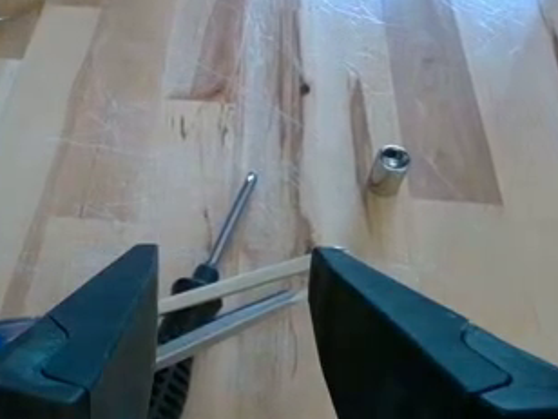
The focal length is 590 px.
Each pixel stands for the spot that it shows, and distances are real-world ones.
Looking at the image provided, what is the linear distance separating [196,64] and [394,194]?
0.14 meters

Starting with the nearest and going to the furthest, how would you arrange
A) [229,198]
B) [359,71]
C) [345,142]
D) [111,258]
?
[111,258] → [229,198] → [345,142] → [359,71]

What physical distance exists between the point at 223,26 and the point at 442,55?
13.2cm

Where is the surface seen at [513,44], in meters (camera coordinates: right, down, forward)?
(0.137, -0.099, 0.376)

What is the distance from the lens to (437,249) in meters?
0.29

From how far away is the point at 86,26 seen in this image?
1.154ft

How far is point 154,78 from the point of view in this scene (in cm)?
33.2

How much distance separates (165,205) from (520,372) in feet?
0.76

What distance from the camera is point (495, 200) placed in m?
0.31

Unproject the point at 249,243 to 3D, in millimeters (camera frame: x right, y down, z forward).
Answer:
(-15, 16, 279)

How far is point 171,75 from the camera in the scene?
0.34 metres

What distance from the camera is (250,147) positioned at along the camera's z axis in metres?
0.31

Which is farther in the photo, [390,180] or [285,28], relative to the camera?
[285,28]

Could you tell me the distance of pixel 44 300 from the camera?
0.822ft

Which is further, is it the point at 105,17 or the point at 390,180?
the point at 105,17

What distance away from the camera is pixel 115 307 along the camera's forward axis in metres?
0.08

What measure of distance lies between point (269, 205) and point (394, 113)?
9.4 centimetres
